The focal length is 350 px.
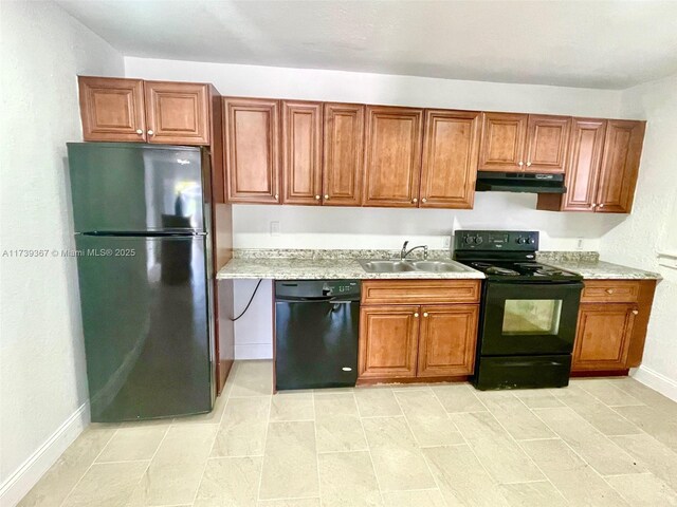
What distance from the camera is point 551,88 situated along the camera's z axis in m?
3.05

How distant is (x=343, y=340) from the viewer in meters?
2.58

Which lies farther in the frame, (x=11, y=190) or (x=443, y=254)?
(x=443, y=254)

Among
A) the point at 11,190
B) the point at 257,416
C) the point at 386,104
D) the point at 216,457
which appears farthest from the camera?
the point at 386,104

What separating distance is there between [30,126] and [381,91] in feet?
7.66

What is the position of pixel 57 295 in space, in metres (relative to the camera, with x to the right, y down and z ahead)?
(-1.58, 0.24, 1.97)

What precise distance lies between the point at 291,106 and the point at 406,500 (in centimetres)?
251

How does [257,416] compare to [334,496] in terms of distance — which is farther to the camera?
[257,416]

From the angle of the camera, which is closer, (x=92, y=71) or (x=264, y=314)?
(x=92, y=71)

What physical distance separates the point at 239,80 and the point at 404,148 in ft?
4.63

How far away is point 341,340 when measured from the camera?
2580 mm

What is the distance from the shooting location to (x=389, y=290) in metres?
2.58

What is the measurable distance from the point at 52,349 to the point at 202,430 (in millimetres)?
978

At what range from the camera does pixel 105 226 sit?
2023mm

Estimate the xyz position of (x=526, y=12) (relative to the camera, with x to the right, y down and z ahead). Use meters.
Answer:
(0.98, -1.26, 1.83)

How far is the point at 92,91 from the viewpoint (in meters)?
2.16

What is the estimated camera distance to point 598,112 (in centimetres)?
313

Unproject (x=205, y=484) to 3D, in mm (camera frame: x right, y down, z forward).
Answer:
(-687, 1196, 1811)

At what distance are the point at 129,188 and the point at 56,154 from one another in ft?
1.37

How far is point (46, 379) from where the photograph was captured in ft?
6.23

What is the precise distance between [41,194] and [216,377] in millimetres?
1523

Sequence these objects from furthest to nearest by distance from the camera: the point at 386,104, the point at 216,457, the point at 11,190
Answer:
the point at 386,104 → the point at 216,457 → the point at 11,190

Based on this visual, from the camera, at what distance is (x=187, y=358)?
88.4 inches
